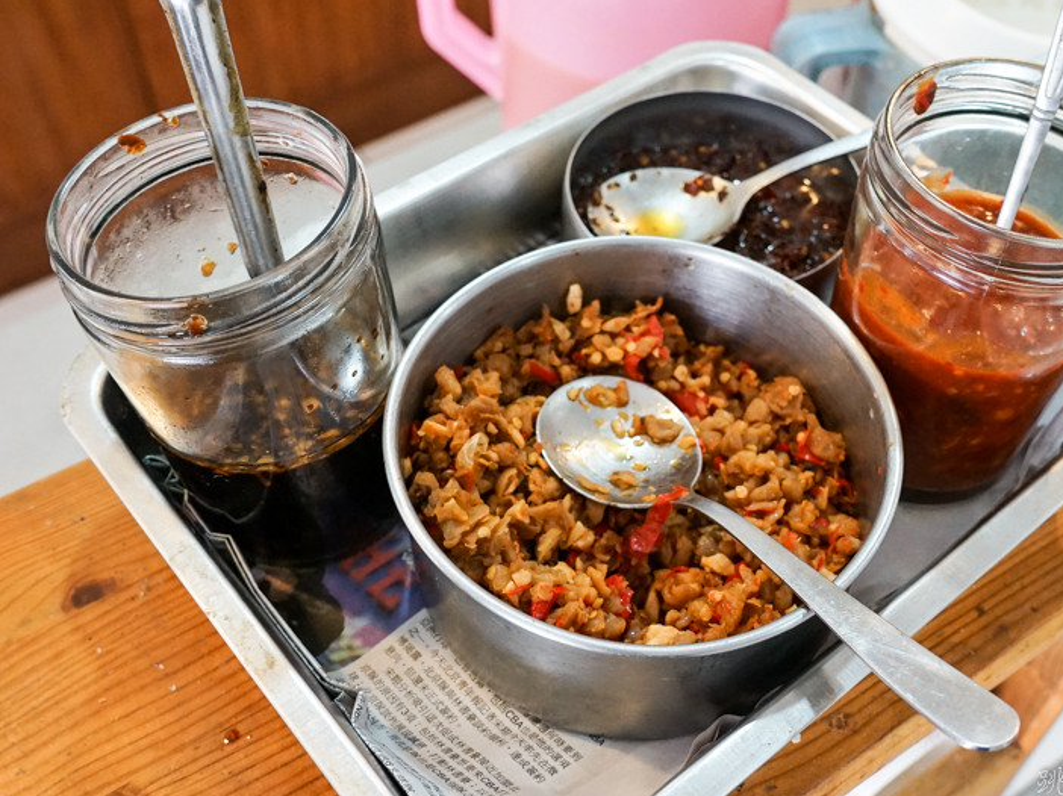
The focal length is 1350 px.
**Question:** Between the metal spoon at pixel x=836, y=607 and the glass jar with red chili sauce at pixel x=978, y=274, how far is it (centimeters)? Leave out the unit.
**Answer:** 9.7

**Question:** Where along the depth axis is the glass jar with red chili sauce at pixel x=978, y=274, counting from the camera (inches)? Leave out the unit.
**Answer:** 14.1

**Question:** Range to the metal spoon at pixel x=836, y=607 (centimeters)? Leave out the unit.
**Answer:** 33.5

